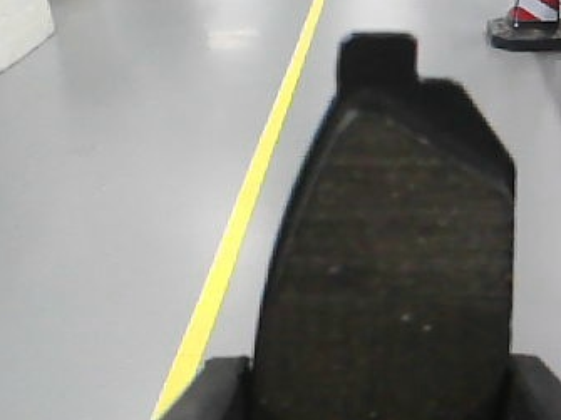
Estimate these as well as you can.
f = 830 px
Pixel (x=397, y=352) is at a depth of 0.115 metres.
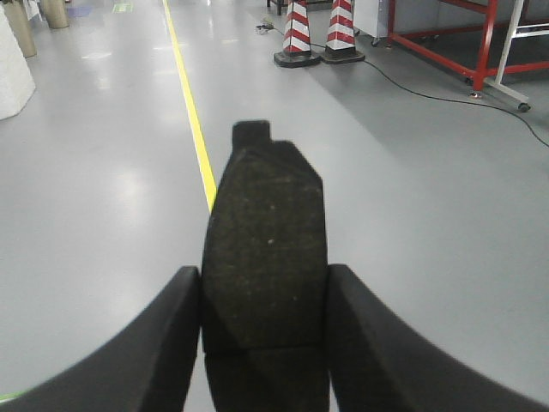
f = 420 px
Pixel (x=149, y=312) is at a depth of 0.089 metres.
